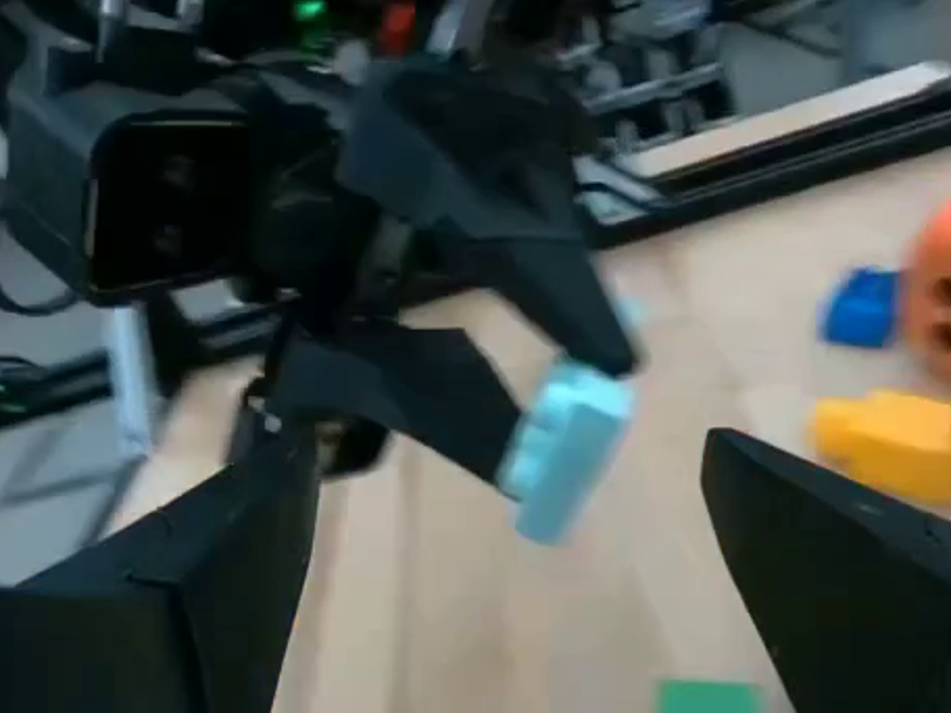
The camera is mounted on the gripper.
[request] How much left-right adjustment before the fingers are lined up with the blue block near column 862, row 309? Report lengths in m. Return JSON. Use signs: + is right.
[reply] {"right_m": 0.213}
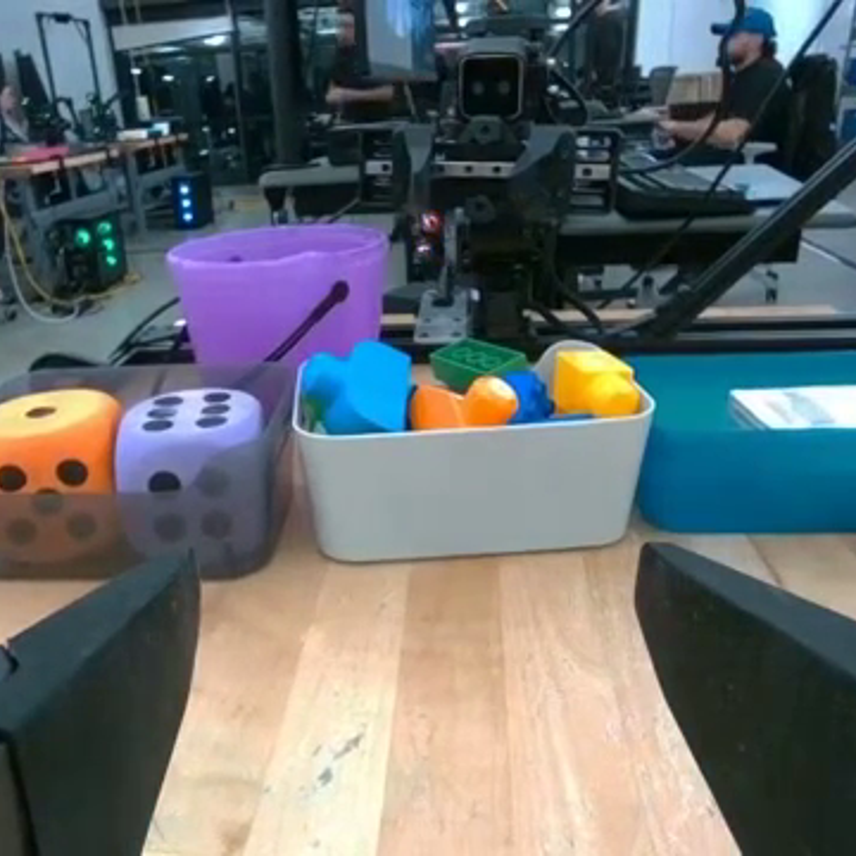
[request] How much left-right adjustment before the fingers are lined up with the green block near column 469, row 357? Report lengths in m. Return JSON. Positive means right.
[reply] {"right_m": 0.073}
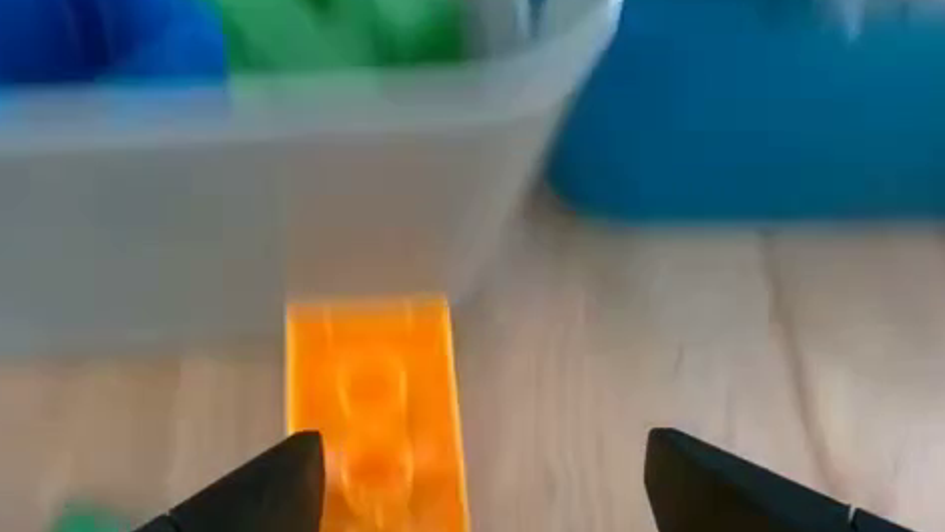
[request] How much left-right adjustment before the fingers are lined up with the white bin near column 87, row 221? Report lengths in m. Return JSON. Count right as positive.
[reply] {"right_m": -0.061}
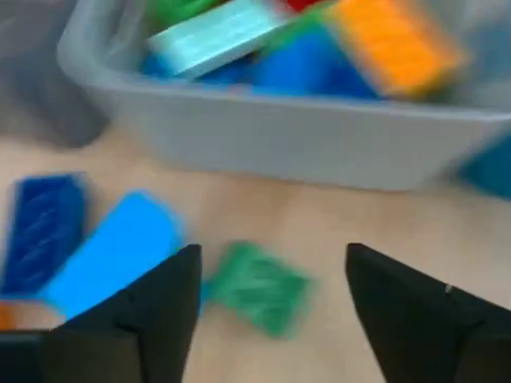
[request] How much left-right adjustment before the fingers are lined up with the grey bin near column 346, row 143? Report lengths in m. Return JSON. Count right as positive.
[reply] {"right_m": 0.037}
